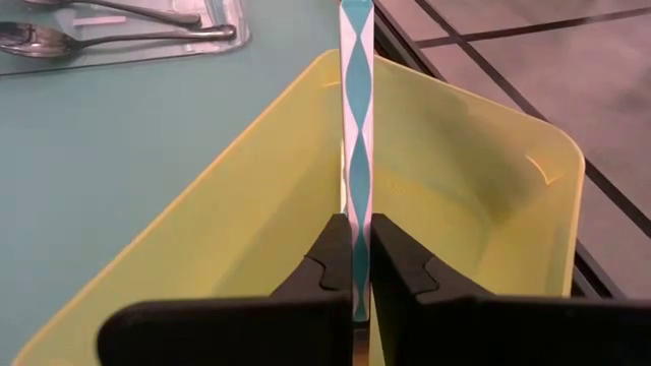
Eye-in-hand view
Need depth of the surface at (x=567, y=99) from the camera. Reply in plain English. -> Roughly 1632 mm from the viewpoint.
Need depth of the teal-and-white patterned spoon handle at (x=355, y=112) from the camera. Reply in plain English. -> Roughly 92 mm from the viewpoint.
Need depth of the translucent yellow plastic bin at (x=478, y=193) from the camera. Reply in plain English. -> Roughly 193 mm from the viewpoint.
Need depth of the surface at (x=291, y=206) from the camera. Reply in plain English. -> Roughly 186 mm from the viewpoint.
